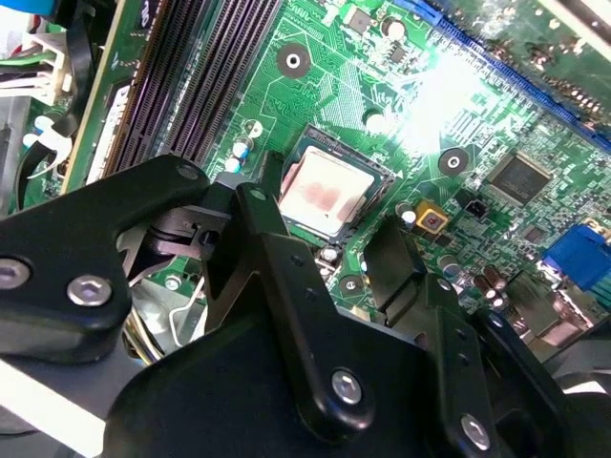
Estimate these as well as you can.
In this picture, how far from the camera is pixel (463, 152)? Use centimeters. approximately 15.1 centimeters
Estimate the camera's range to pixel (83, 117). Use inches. approximately 4.3 inches
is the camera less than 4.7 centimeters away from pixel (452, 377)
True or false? false
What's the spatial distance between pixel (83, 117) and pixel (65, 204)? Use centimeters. approximately 4.6 centimeters
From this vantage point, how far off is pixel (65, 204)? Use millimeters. approximately 77 millimeters
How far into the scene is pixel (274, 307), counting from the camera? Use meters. approximately 0.077 meters
